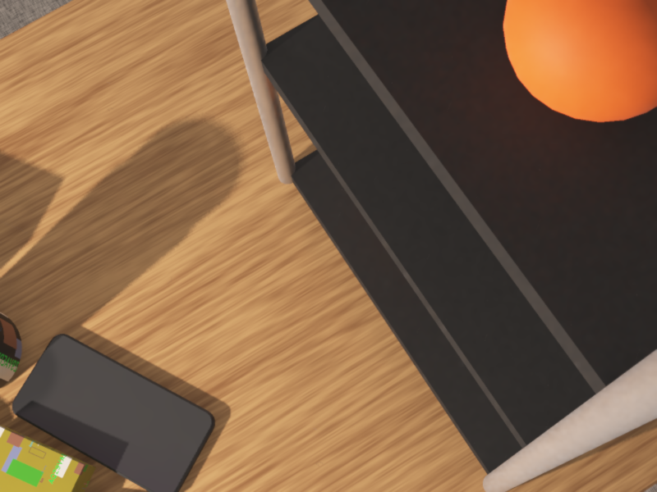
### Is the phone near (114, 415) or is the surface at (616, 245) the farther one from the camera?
phone near (114, 415)

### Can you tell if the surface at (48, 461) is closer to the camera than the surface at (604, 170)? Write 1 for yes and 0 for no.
0

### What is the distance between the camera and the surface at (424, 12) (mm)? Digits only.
361

